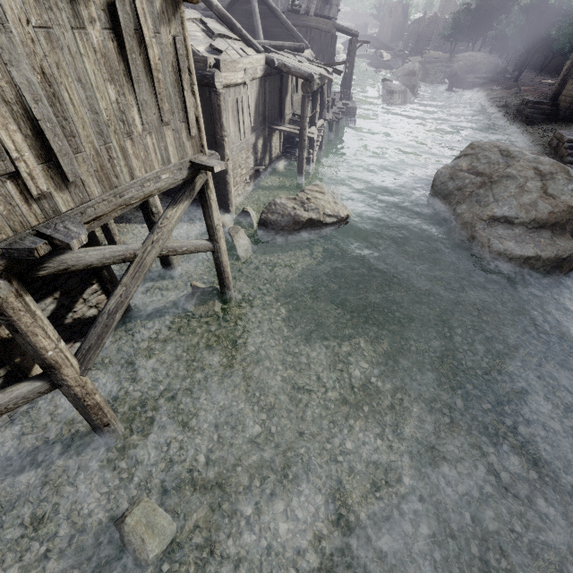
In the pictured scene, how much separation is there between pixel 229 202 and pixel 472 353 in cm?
1064

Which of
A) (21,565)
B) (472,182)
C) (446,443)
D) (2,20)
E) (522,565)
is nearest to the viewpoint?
(2,20)

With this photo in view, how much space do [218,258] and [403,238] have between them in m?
9.06

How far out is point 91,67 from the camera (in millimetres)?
3943

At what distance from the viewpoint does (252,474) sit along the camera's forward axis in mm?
5992

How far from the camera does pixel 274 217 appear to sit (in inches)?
456

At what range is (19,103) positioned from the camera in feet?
10.9

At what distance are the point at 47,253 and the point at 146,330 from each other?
476 centimetres

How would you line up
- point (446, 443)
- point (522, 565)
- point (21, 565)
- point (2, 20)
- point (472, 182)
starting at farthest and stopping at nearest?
point (472, 182) → point (446, 443) → point (522, 565) → point (21, 565) → point (2, 20)

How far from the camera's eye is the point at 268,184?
16.1 m

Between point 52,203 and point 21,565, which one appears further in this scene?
point 21,565

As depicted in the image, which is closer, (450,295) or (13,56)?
(13,56)

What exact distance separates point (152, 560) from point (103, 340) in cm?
378

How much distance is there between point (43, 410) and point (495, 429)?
1060 cm

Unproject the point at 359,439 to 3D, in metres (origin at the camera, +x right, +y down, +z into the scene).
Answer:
(1.68, 3.52, 6.61)

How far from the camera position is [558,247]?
1046 centimetres

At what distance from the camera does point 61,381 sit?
4.71 m

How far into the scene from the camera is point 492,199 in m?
12.5

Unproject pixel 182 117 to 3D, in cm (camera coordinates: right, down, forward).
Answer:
(-210, -339, 576)

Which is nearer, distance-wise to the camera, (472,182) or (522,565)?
(522,565)

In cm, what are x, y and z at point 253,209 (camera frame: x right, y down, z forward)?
(-159, -376, 1392)

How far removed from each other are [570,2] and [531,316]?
4210 centimetres

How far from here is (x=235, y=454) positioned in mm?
6246
